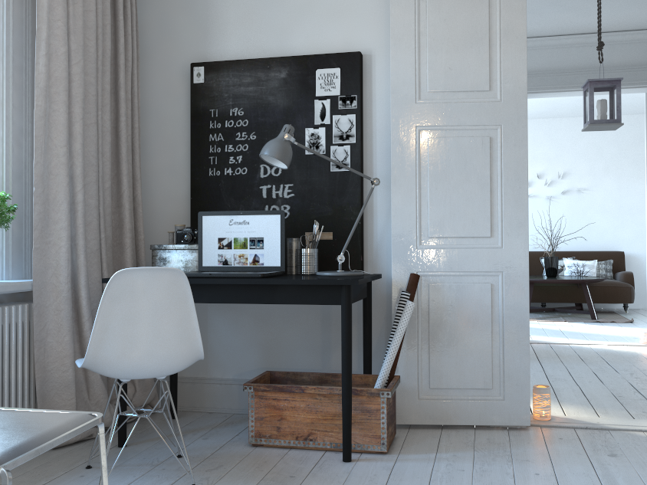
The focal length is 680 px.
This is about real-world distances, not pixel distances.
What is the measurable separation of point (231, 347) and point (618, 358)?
10.9 ft

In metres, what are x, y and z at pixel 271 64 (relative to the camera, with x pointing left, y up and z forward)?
(0.28, 0.95, 3.62)

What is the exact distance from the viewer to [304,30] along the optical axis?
11.9 ft

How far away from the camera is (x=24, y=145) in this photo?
3.17 metres

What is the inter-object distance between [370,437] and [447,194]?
121 cm

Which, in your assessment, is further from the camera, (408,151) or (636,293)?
(636,293)

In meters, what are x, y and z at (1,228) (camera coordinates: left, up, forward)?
(1.44, 0.06, 3.05)

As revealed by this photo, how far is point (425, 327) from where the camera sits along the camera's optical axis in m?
3.34

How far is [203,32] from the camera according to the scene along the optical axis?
3772 millimetres

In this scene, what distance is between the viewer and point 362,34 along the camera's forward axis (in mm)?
3565

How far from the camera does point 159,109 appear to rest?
3.83 m

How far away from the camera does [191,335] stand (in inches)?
100

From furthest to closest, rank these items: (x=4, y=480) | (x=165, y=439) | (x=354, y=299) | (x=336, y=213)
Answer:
1. (x=336, y=213)
2. (x=165, y=439)
3. (x=354, y=299)
4. (x=4, y=480)

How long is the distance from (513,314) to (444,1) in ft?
5.17

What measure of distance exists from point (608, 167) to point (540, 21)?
475 cm

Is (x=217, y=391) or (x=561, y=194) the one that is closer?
(x=217, y=391)

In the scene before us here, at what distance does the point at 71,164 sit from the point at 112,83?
2.13 feet

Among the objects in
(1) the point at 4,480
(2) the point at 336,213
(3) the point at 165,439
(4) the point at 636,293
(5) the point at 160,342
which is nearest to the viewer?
(1) the point at 4,480

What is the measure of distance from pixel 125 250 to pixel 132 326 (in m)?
1.15

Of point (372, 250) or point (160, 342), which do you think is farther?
point (372, 250)

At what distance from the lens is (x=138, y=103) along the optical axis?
12.3 ft

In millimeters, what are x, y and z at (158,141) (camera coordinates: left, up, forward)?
(928, 569, 3830)

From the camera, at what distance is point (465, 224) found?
332 cm
